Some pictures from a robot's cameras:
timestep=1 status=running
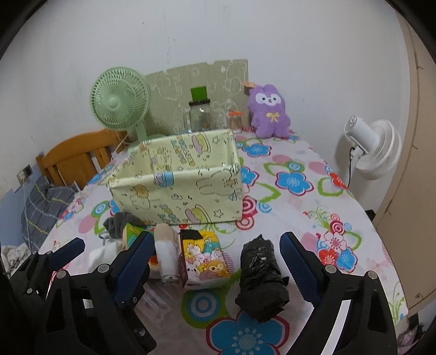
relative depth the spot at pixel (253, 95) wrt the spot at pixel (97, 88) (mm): 164
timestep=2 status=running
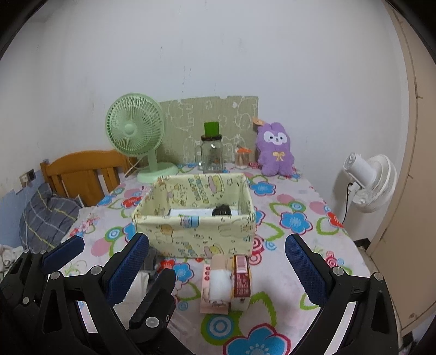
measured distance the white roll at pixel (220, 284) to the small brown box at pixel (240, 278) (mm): 37
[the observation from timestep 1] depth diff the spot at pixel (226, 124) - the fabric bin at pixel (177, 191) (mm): 430
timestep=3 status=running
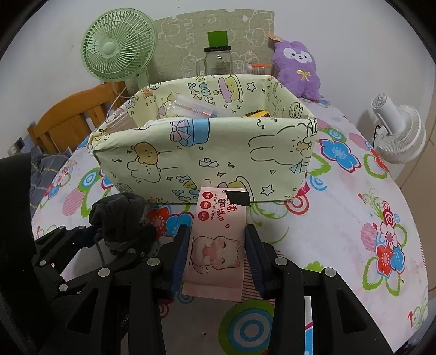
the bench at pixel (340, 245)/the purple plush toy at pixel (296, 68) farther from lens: purple plush toy
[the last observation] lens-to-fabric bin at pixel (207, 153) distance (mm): 124
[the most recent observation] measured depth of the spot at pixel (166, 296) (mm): 63
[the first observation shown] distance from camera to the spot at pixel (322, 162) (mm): 364
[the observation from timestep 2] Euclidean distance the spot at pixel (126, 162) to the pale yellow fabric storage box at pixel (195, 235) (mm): 620
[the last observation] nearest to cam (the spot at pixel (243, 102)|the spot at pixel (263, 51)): spot at pixel (243, 102)
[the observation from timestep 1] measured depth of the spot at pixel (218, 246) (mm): 195
